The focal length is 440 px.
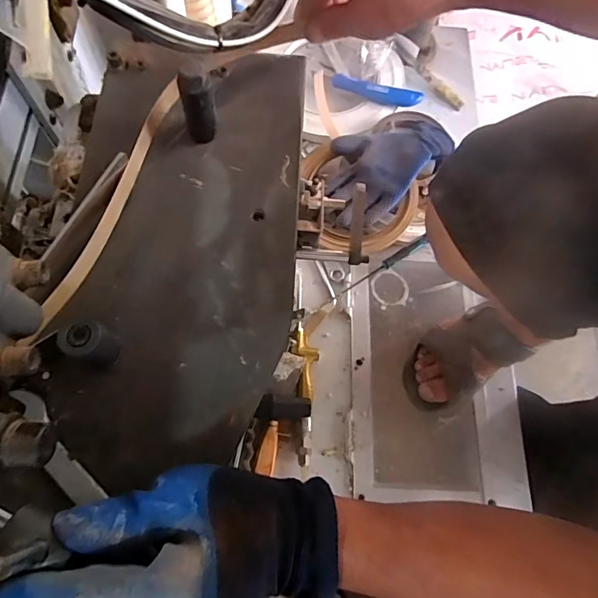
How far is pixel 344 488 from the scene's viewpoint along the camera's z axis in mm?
551

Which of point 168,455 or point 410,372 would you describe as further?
point 410,372

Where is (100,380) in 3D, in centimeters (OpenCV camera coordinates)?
(-12.9, 5.3, 27.9)

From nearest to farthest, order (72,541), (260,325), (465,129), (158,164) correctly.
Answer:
1. (72,541)
2. (260,325)
3. (158,164)
4. (465,129)

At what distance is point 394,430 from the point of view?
0.590 m

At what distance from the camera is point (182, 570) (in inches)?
7.25

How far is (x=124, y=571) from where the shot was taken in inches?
7.26

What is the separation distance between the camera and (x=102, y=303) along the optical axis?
0.292 metres

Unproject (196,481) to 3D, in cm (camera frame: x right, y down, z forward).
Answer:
(-5.3, 9.4, 22.2)

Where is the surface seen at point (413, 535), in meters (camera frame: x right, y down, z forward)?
(0.065, 0.136, 0.251)

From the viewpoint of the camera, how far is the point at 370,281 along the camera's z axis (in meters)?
0.655

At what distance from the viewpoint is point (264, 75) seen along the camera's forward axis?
37.4cm

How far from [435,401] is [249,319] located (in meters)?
0.370

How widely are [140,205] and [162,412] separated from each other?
0.150 metres

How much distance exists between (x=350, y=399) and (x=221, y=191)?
1.207ft

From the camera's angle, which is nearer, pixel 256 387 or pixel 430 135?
pixel 256 387

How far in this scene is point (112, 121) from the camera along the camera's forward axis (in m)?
0.346

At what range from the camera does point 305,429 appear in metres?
0.557

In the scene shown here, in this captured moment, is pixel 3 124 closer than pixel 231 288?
No

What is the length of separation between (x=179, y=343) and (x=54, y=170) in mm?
222

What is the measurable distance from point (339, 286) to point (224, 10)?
1.230 ft

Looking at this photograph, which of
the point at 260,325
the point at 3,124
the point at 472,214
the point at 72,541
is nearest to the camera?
the point at 72,541

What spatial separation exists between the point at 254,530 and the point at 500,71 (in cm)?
93.0
